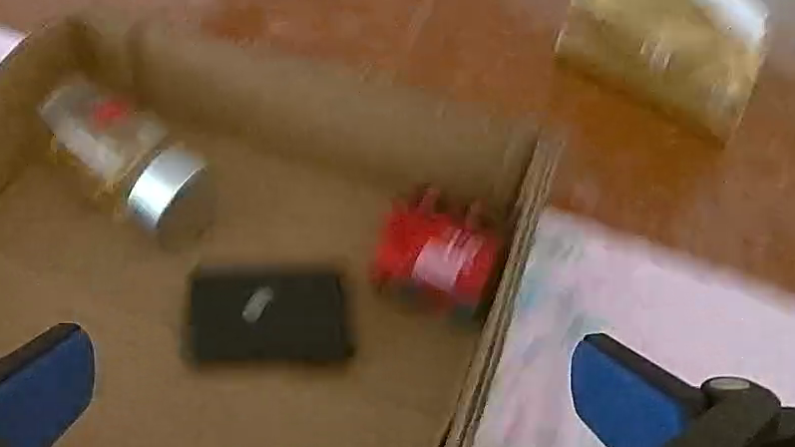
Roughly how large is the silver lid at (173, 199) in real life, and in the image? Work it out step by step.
True size ≈ 3.7 cm
Edge pixels: (148, 228), (205, 164)
Size in pixels = √((205 − 148)² + (228 − 164)²) = 86 px
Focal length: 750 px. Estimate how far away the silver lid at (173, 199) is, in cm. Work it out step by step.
Depth = focal length × true size ÷ size in pixels = 750 × 3.7 ÷ 86 = 32.3 cm
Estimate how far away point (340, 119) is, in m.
0.349
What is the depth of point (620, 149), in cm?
42.1
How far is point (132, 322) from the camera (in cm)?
30.4
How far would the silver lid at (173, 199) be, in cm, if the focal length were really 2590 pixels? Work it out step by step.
Depth = focal length × true size ÷ size in pixels = 2590 × 3.7 ÷ 86 = 111.4 cm
